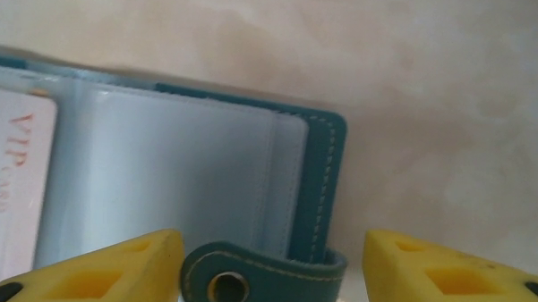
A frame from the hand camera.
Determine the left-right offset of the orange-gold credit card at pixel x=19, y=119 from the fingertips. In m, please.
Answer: My estimate is 0.082 m to the left.
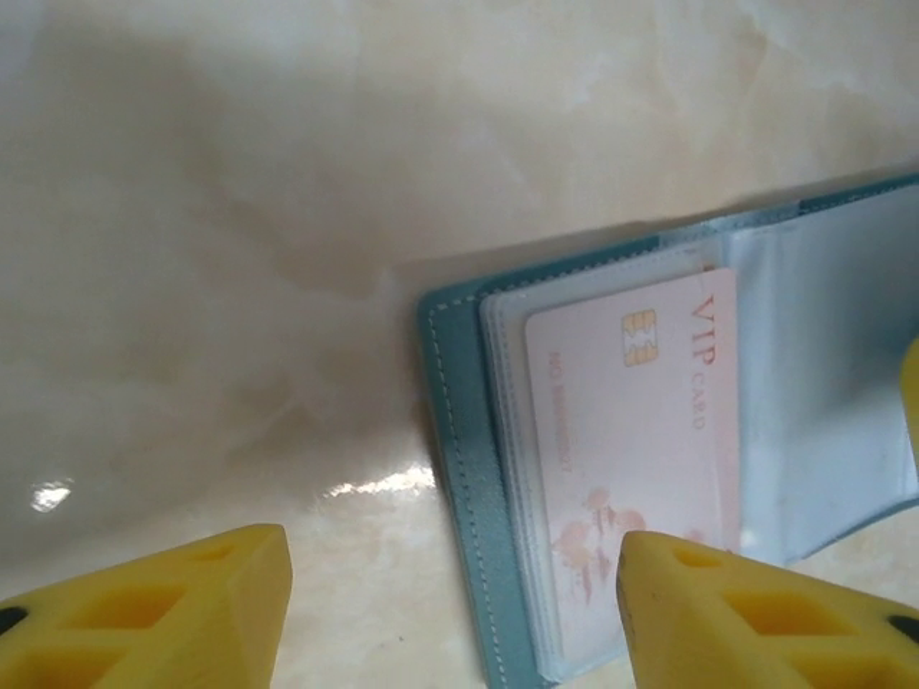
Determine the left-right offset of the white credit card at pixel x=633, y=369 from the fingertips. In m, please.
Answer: My estimate is 0.040 m to the right.
